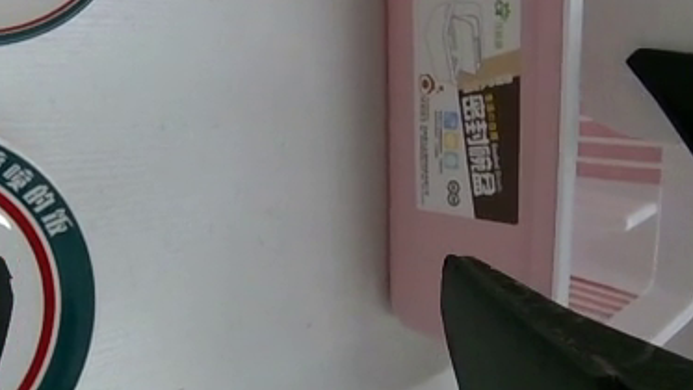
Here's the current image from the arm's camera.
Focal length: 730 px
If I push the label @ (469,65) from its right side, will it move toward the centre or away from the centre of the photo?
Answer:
toward the centre
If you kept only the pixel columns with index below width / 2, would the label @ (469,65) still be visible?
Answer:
no
